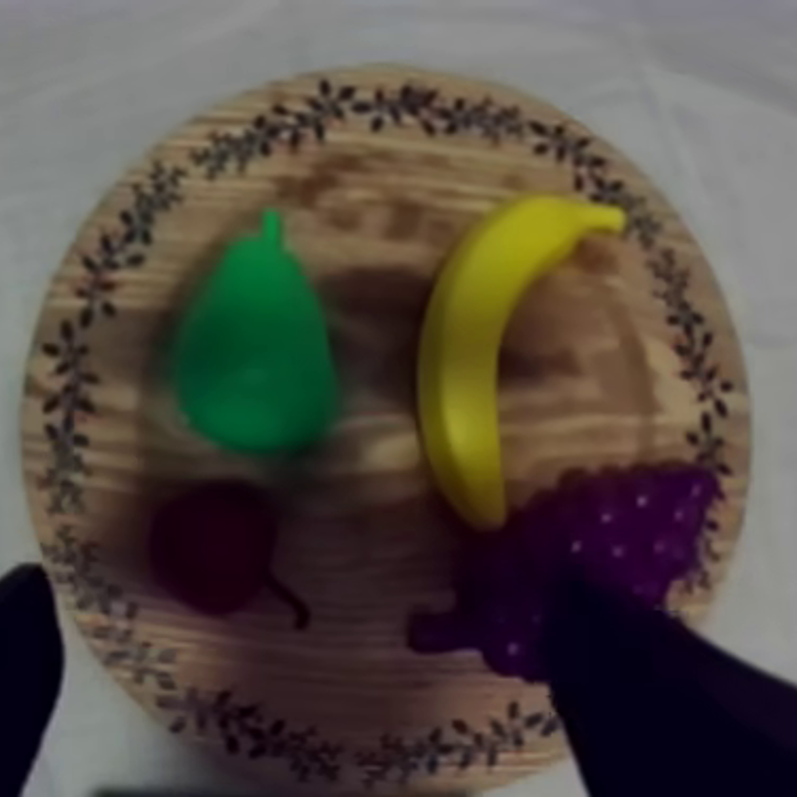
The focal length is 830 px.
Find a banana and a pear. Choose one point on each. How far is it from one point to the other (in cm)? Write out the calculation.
Banana: at (482, 350), depth ≈ 29.9 cm
Pear: at (255, 350), depth ≈ 27.8 cm
Difference across the image ≈ 8.0 cm
Depth difference = 29.9 − 27.8 = 2.1 cm
Straight-line distance = √(difference across the image² + depth difference²) = √(8.0² + 2.1²) = 8.3 cm
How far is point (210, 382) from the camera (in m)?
0.28
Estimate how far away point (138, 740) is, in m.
0.31
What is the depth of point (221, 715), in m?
0.30
